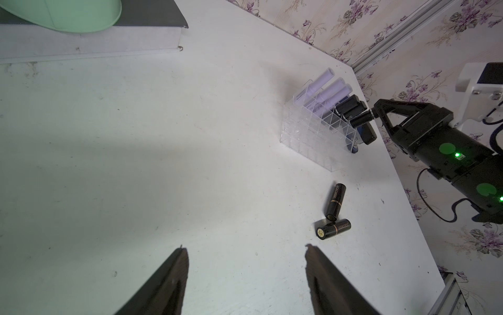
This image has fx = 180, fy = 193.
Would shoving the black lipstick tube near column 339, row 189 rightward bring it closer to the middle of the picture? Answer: no
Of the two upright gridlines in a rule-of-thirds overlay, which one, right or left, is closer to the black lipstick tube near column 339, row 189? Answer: right
